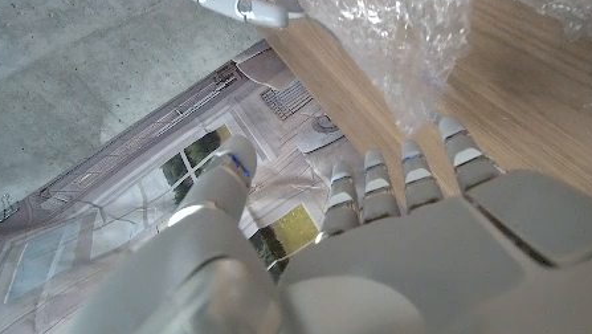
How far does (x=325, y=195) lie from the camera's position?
59.5cm

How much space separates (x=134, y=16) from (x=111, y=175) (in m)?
0.399

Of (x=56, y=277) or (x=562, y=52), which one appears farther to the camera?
(x=56, y=277)

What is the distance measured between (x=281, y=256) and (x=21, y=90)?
82.3cm

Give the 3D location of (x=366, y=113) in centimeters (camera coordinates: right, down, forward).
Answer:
(11.6, -8.0, 46.3)

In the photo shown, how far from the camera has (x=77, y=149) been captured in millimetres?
1016

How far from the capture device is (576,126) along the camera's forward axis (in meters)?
0.158

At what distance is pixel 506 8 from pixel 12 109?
1.126m

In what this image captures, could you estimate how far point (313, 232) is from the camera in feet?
1.822

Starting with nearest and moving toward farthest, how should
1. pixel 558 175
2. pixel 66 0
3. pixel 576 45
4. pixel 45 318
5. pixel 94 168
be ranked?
pixel 576 45 → pixel 558 175 → pixel 45 318 → pixel 66 0 → pixel 94 168

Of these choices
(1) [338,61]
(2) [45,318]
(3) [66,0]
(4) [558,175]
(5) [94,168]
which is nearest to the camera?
(4) [558,175]

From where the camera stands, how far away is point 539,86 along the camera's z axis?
0.167 meters

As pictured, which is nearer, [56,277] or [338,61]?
[338,61]

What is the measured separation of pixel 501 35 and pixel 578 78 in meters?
0.051

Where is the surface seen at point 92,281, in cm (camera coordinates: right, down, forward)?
(-36.7, 19.1, 61.2)

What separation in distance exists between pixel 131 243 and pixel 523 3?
738mm

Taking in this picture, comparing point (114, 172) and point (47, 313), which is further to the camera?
point (114, 172)

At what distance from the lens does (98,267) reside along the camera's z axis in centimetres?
64.3

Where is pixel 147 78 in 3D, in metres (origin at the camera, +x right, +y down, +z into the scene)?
(-0.445, -0.251, 0.960)

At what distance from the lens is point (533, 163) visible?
0.203 metres

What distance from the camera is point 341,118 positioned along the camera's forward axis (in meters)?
0.606

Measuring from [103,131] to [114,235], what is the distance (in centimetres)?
43.7

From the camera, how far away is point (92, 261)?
0.661 metres
